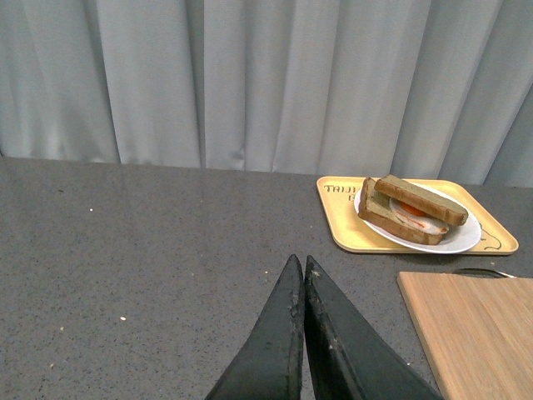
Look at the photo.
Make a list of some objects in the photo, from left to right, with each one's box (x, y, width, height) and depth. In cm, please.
gray curtain: [0, 0, 533, 187], 61.6 cm
yellow tray: [316, 177, 203, 78], 66.3 cm
white plate: [354, 185, 127, 69], 51.9 cm
sandwich: [358, 175, 110, 70], 53.9 cm
wooden cutting board: [398, 272, 135, 128], 38.3 cm

